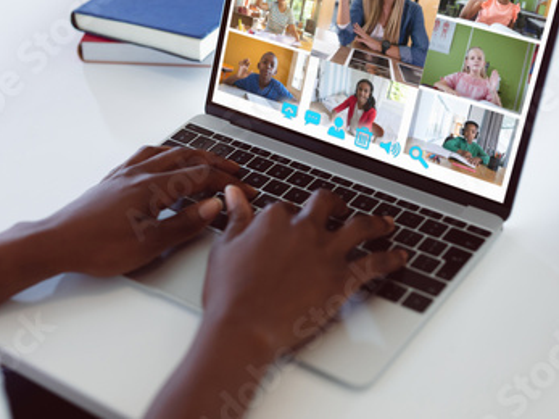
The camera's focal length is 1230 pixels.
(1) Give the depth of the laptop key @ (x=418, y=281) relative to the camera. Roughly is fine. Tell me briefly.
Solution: 89 centimetres.
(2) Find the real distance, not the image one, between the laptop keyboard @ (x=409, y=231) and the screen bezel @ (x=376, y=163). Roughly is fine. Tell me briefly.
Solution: Roughly 8 centimetres.
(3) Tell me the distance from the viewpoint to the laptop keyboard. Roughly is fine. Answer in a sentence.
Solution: It's about 93 centimetres away.
